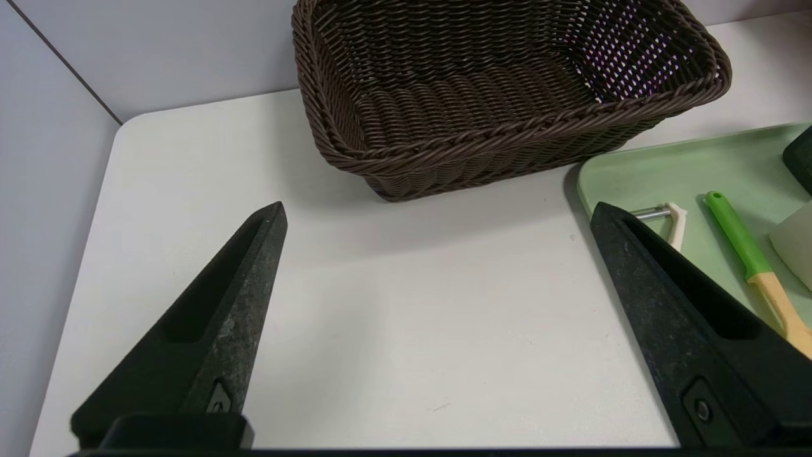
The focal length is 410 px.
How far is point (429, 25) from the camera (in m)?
0.384
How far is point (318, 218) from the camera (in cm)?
35.7
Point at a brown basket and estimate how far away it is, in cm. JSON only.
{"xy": [495, 82], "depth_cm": 41.7}
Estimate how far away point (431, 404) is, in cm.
27.6
